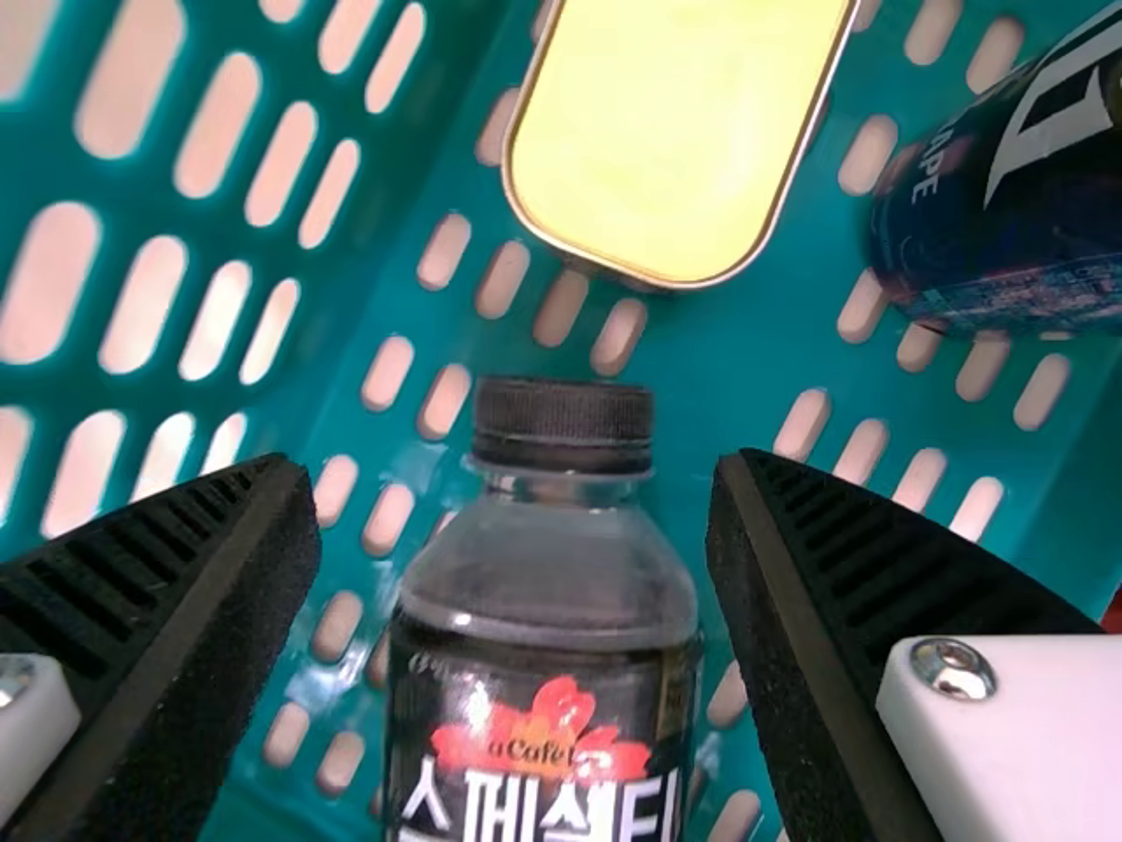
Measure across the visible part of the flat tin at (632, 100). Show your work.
Physical size ≈ 5.7 cm
Endpoints: (529, 65), (801, 159)
Apparent size = √((801 - 529)² + (159 - 65)²) = 288 px
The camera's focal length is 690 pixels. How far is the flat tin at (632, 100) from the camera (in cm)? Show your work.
Depth = focal length × physical size / apparent size = 690 × 5.7 / 288 = 13.7 cm
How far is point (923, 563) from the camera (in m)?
0.086
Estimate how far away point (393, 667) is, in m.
0.133
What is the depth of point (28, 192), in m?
0.092
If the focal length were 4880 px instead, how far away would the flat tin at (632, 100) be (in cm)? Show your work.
Depth = focal length × physical size / apparent size = 4880 × 5.7 / 288 = 96.6 cm
